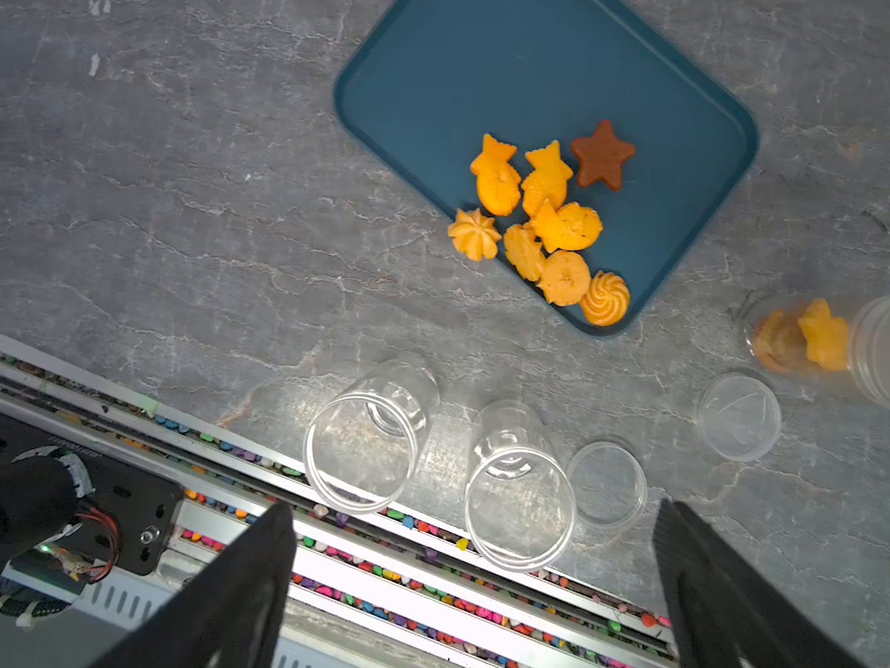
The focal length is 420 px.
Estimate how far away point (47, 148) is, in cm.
35.7
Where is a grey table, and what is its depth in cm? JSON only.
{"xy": [134, 187], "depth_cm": 35.6}
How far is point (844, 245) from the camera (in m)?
0.356
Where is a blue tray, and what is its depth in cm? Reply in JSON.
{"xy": [508, 58], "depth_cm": 35.6}
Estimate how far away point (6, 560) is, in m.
0.275
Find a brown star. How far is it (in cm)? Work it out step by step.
Location: (603, 156)
Endpoints: (578, 183), (621, 140)
Span in pixels = √((621 - 578)² + (183 - 140)²) = 61 px
True span ≈ 4.6 cm
Distance = focal length × true span / span in pixels = 420 × 4.6 / 61 = 31.7 cm
